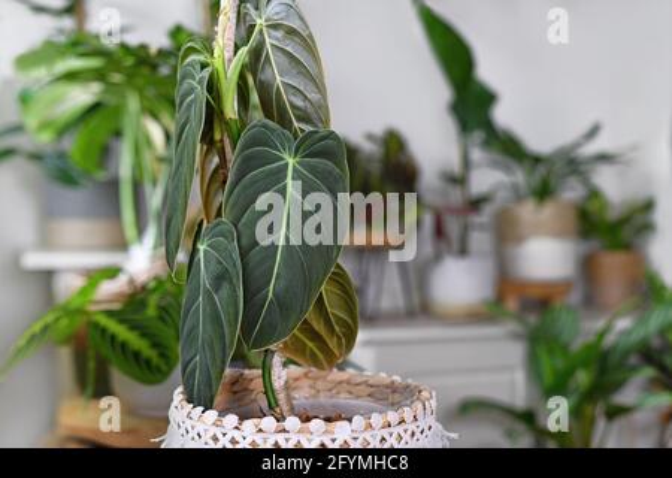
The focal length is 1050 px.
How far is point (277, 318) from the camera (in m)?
0.72
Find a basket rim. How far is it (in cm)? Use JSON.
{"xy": [315, 424], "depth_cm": 74.2}
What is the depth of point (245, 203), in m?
0.74
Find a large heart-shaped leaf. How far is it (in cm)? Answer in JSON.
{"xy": [284, 256], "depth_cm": 71.6}
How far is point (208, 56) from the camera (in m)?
0.80
